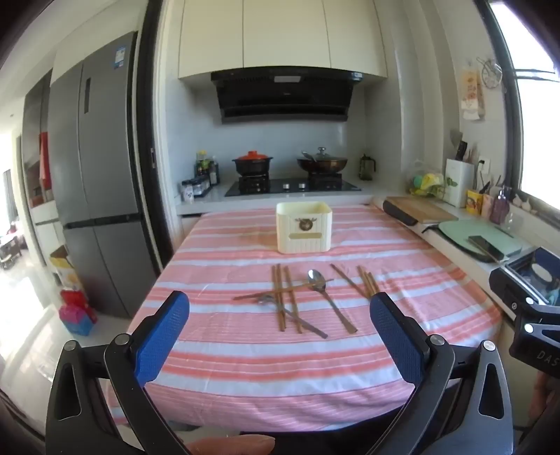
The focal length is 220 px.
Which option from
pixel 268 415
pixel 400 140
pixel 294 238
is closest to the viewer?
pixel 268 415

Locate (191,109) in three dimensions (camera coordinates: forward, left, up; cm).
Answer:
(120.0, 58.0, 82.1)

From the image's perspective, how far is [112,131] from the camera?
30.42 inches

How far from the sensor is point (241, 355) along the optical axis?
320 mm

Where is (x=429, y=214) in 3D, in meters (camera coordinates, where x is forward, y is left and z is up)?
(0.697, -0.595, 0.067)

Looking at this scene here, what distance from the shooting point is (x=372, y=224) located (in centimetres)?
82.3

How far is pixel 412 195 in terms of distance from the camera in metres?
1.069

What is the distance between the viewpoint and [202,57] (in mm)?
878

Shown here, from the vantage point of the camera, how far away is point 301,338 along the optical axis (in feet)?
1.159

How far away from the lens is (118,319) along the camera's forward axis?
1.233 m

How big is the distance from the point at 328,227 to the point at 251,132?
1.117 m

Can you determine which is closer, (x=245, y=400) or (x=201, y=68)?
(x=245, y=400)

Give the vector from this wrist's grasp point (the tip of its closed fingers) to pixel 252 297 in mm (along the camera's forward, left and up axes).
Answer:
(338, 57, -112)

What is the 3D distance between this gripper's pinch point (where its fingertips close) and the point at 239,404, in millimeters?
245

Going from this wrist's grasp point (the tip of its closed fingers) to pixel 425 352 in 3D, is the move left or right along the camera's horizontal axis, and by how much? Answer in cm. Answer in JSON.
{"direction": "right", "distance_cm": 5.6}

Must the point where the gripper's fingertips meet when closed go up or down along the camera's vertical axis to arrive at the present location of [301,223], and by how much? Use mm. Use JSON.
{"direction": "up", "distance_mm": 58}

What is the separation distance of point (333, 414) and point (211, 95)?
1738 millimetres

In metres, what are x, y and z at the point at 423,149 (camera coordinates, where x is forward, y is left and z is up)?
(1.039, -0.891, 0.506)

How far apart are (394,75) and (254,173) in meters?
1.078

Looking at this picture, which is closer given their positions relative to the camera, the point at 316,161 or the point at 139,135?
the point at 139,135

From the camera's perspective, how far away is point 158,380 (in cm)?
25.1

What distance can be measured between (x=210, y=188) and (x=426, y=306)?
128.3 cm

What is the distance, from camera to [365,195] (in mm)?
1051

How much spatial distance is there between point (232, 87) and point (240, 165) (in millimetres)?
520

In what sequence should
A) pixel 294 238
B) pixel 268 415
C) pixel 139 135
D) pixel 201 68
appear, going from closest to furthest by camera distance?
pixel 268 415
pixel 294 238
pixel 139 135
pixel 201 68

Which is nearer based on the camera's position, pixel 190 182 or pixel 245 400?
pixel 245 400

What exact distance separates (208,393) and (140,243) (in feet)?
3.344
